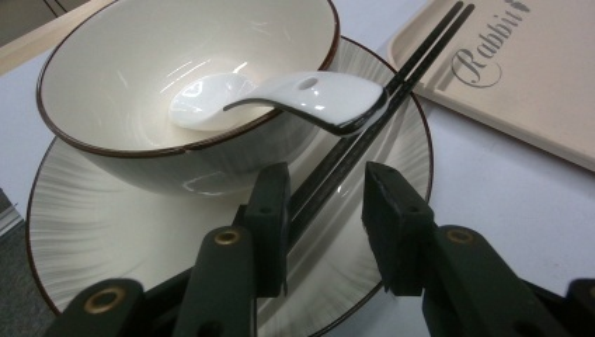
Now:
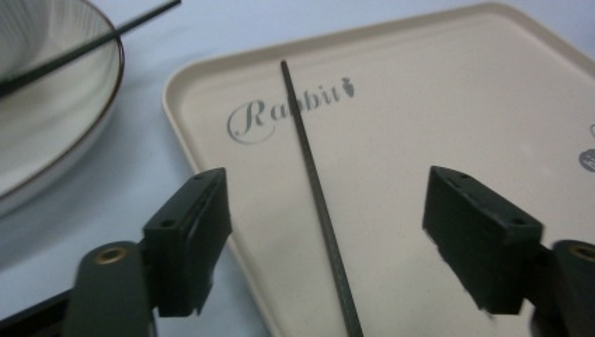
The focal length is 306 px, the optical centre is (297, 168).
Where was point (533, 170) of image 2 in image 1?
out of view
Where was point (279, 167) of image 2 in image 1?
[536, 92]
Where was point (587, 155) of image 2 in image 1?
out of view
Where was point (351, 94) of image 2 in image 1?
[526, 9]
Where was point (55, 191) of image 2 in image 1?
hidden
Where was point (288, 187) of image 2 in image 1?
[559, 103]
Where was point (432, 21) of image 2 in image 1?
out of view
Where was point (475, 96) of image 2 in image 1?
out of view
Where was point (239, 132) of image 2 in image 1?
[474, 80]
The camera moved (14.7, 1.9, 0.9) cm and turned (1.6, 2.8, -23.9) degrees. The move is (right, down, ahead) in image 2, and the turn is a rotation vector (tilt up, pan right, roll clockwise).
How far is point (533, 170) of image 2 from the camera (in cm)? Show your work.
Same point in image 1: out of view, so can't triangulate
Depth by eye ≈ 21.2 cm
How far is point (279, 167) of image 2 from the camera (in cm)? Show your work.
Same point in image 1: (536, 92)
Lens distortion: small
With the camera's turn undone = (536, 92) rotated by (-1.6, -2.8, 23.9) degrees = (521, 199)
Parallax in x = 521 - 279 = 242 px
Pixels from centre = 521 - 297 = 224 px
Depth = (focal length · move right - pixels from centre · move ahead) / parallax = (306 · 14.7 - 224 · 0.9) / 242 = (4498.2 - 201.6) / 242 = 4296.6 / 242 = 17.8 cm
